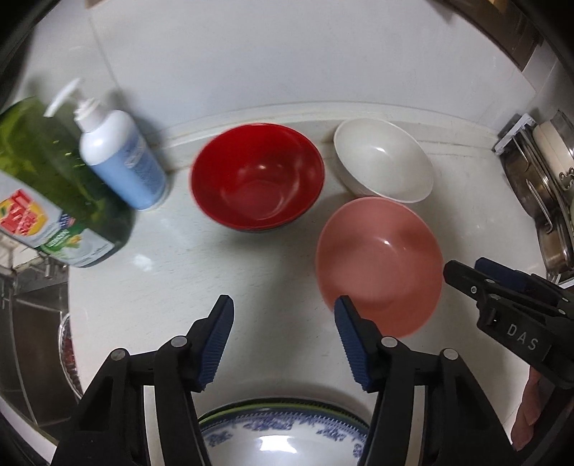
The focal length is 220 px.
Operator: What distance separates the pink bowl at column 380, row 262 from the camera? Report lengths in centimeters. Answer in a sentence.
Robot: The z-distance from the camera to the pink bowl at column 380, row 262 is 21.1 centimeters.
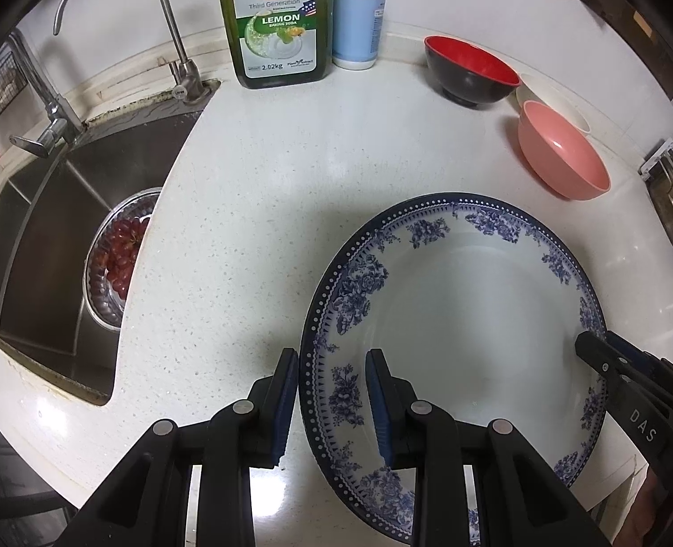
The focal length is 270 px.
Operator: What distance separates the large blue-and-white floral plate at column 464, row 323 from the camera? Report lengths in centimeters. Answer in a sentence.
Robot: The z-distance from the camera to the large blue-and-white floral plate at column 464, row 323 is 13.3 centimeters.
